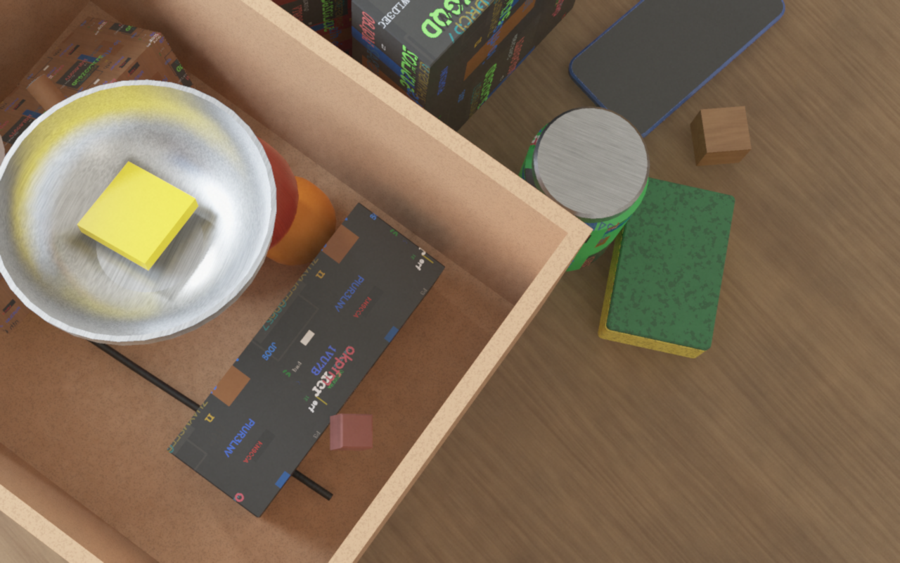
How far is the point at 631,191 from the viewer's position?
82.1 cm

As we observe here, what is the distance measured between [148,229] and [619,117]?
0.292m

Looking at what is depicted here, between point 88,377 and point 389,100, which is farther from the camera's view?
point 88,377

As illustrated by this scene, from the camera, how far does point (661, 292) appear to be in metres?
0.912

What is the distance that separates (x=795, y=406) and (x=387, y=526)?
0.296 meters

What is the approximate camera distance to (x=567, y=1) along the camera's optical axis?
95.9cm

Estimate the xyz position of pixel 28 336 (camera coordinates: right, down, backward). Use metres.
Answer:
(-0.285, 0.037, -0.914)

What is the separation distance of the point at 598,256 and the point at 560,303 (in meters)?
0.043

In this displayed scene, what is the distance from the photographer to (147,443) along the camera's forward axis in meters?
0.904

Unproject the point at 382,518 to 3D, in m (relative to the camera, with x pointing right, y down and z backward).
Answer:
(-0.035, 0.121, -0.690)

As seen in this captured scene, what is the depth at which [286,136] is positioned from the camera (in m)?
0.941

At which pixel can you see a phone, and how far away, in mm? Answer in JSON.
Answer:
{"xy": [667, 54], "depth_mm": 983}

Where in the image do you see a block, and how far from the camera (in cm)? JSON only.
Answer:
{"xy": [351, 432], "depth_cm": 82.1}

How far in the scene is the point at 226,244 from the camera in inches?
30.97

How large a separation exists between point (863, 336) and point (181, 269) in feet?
1.581

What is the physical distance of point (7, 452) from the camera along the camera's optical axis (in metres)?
0.864

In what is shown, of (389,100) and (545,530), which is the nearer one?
(389,100)

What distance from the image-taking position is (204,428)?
0.828 m

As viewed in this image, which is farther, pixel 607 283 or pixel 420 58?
pixel 607 283
